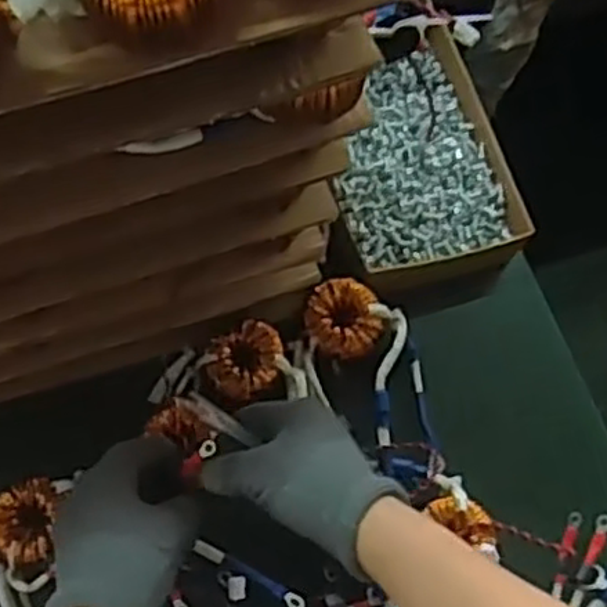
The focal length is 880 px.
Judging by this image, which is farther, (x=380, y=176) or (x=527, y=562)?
(x=380, y=176)

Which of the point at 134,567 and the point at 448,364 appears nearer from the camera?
the point at 134,567

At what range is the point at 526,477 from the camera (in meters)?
0.638

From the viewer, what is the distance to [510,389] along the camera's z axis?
26.19 inches

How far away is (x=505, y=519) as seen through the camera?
24.35 inches

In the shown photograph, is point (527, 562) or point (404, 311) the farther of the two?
point (404, 311)

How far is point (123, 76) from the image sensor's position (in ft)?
1.164

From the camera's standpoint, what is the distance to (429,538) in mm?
441

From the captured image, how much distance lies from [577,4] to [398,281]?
1043mm

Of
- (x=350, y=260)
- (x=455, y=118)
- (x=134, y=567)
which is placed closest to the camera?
(x=134, y=567)

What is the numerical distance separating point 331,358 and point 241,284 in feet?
0.313

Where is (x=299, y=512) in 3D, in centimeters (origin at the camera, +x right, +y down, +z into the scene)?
(-0.3, 11.2, 46.6)

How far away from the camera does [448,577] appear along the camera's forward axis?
42.9 cm

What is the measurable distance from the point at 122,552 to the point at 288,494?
3.72 inches

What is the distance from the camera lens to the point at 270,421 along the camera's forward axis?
0.509m

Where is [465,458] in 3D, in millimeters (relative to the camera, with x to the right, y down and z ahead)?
(115, 112, 639)

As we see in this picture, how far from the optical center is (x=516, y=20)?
0.945 m

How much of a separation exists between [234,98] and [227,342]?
25.3 centimetres

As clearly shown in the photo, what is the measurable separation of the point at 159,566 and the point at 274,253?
21.9 cm

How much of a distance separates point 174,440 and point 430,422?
196 millimetres

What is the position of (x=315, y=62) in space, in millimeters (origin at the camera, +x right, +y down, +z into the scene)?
(5, -111, 421)

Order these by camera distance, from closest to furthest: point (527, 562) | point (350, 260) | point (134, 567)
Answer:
1. point (134, 567)
2. point (527, 562)
3. point (350, 260)

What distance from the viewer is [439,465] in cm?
62.8
